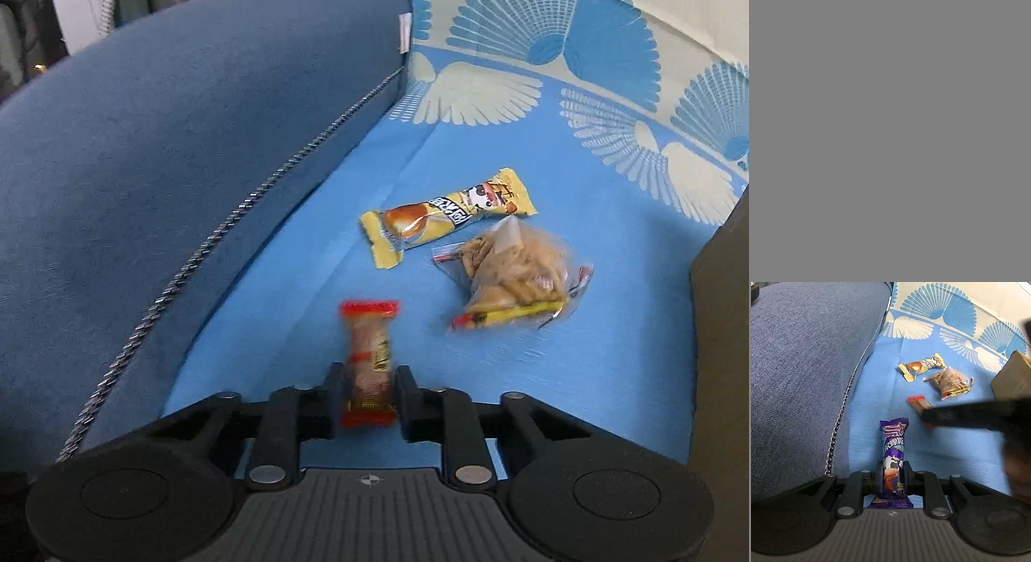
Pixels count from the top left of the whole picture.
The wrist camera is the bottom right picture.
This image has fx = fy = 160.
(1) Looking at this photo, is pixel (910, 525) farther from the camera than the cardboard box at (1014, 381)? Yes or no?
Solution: no
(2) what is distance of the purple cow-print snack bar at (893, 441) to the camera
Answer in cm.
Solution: Looks like 15.9cm.
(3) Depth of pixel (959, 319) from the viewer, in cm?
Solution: Maybe 44.6cm.
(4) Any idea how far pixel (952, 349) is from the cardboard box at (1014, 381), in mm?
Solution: Estimated: 236mm.
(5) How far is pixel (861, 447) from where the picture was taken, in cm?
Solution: Pixel (861, 447) sits about 19.6cm away.
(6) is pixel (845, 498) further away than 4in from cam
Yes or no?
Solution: no
